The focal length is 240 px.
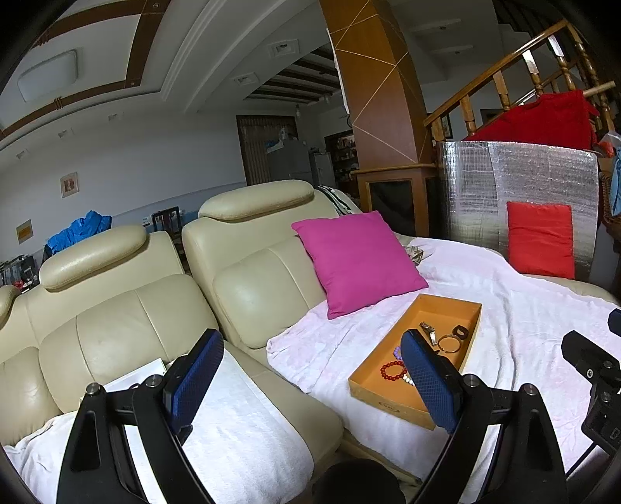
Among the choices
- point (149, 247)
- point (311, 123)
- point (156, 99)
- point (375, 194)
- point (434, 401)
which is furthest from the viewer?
point (311, 123)

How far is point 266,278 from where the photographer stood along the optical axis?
0.770 metres

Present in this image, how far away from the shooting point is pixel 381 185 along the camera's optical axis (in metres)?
1.258

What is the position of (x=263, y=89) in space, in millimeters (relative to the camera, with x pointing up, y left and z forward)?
(3205, 850, 3376)

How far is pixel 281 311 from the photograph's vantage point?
2.452ft

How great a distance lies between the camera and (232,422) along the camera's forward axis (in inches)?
15.76

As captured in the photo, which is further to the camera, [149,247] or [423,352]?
[149,247]

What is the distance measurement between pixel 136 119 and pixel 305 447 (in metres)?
4.704

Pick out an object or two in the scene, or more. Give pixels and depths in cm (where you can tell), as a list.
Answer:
- gold bangle [449,343]
- orange tray [472,306]: 52.9 cm
- red bead bracelet [393,370]
- white towel [241,434]: 37.2 cm

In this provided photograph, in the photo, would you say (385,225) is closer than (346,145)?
Yes

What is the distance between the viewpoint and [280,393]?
0.503m

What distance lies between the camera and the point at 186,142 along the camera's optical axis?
3.421m

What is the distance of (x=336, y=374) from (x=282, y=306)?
299 mm

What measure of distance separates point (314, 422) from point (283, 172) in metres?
4.630

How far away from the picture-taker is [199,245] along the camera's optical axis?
79.2 centimetres

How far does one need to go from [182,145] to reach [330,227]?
13.090 feet

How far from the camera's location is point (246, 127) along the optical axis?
4111 mm

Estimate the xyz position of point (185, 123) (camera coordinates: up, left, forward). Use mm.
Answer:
(2584, 2250, 3301)
